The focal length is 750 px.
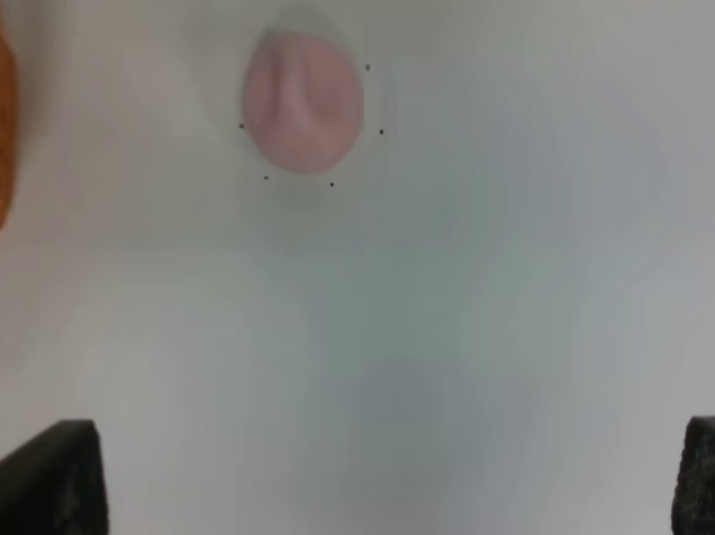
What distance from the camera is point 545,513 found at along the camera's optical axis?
1.185 ft

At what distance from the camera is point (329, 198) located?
40.8cm

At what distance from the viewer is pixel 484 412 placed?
374 millimetres

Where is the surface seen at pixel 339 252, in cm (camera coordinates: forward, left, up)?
(40.1, 1.0, 0.8)

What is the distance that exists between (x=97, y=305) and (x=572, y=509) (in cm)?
26.3

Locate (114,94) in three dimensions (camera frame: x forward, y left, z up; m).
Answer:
(0.435, 0.138, 0.098)

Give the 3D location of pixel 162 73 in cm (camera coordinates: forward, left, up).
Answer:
(43.6, 11.1, 11.0)

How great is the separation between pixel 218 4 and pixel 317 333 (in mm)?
202

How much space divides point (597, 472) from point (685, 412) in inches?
2.03

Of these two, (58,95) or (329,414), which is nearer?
(329,414)

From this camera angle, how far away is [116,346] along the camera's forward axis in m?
0.400

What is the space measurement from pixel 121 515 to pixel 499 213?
0.809 feet

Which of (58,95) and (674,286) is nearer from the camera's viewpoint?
(674,286)

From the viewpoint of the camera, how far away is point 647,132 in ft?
1.316

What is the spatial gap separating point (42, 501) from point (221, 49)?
0.374 meters

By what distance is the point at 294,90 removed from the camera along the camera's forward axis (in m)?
0.374

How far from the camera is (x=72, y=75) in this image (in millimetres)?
440

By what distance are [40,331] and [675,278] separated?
0.330 meters

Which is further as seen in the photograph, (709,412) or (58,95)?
(58,95)

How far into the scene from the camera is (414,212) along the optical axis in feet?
1.321

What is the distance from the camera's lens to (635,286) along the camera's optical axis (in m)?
0.382
